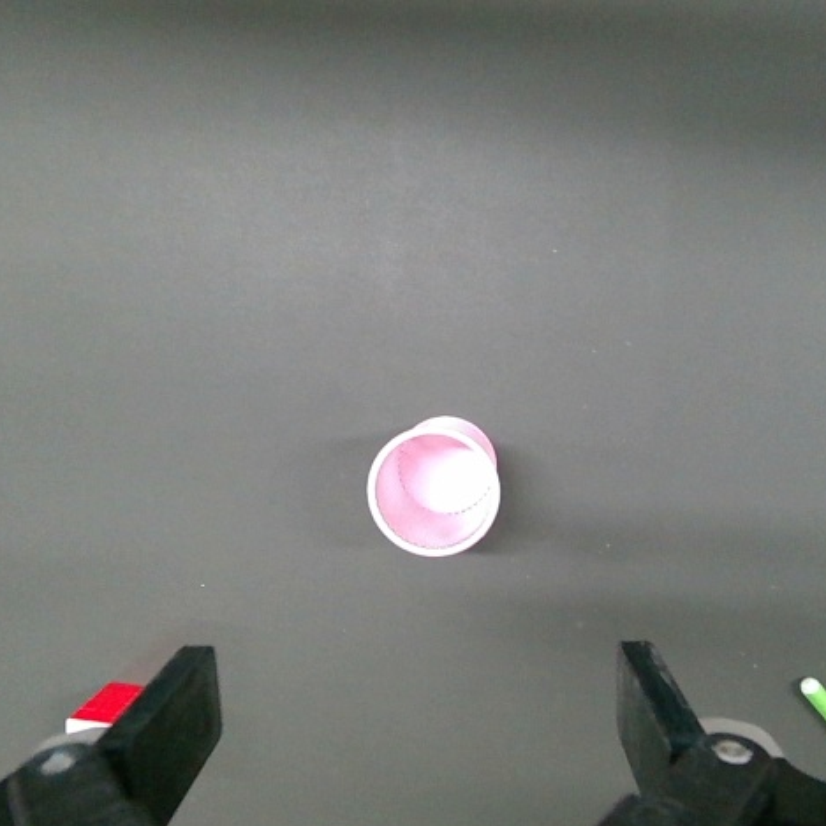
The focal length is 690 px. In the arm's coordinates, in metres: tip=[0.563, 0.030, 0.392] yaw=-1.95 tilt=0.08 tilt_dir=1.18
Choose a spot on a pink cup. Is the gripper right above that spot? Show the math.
Pink cup: at (432, 479)
Where the gripper would land: (486, 478)
Error right in the image ≈ -0.048 m
Error up in the image ≈ -0.012 m
Image right, in the arm's axes = (cos(yaw), sin(yaw)) = (cos(-1.95), sin(-1.95)) = (-0.370, -0.929)
Image up, in the arm's axes = (-sin(yaw), cos(yaw)) = (0.929, -0.370)
Move = error right × image right + error up × image up = -0.048 × (-0.370, -0.929) + (-0.012) × (0.929, -0.370) = (0.007, 0.049) m
Target = tip + move = (0.563, 0.030) + (0.007, 0.049) = (0.570, 0.079) m
Length of the move = √(0.007² + 0.049²) = 0.049 m
Lined up (within 0.02 m)? 0.049 ≥ 0.02, so no
